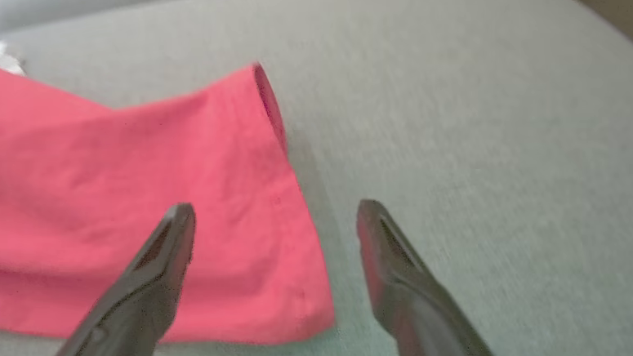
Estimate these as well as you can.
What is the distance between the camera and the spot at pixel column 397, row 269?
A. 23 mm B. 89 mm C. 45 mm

B

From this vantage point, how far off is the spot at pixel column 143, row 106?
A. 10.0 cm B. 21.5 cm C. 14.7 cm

B

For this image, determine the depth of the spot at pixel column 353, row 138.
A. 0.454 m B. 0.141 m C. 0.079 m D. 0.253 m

D

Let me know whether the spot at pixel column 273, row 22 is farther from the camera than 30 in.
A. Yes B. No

B

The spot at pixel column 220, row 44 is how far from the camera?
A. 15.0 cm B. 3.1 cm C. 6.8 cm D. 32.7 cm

D

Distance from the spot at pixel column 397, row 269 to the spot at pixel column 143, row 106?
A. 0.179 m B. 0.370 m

A

